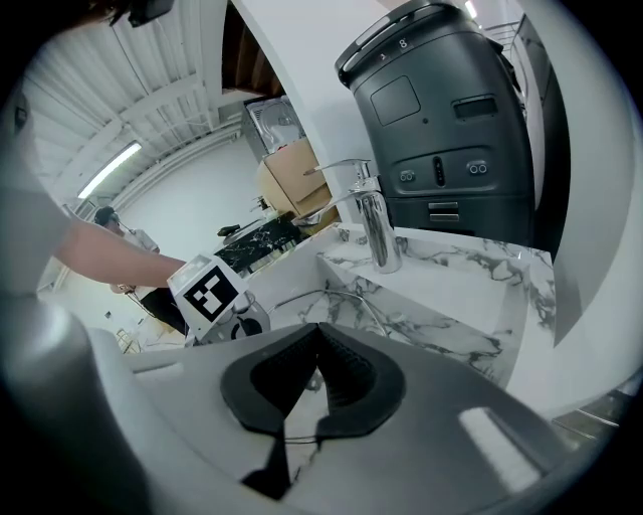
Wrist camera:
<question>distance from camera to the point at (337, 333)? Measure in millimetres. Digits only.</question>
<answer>90</answer>
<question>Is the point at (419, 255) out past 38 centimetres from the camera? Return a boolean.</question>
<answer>false</answer>
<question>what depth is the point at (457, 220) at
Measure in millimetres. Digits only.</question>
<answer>384</answer>
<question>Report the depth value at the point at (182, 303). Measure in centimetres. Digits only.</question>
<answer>12</answer>
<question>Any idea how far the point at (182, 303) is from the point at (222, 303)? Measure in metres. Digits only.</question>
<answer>0.05</answer>
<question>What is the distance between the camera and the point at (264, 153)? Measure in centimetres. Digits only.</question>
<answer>130</answer>
